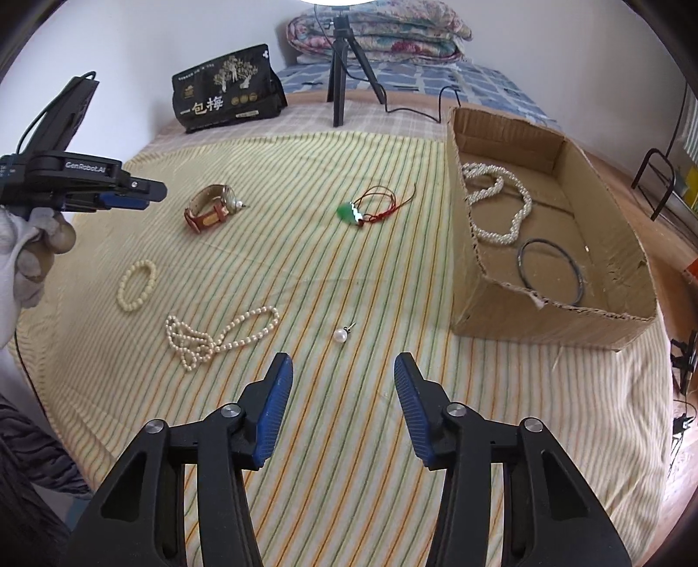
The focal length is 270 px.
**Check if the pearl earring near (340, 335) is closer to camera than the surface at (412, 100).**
Yes

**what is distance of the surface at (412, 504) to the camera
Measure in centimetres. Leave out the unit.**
10.8

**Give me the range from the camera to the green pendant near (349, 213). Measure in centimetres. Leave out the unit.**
22.5

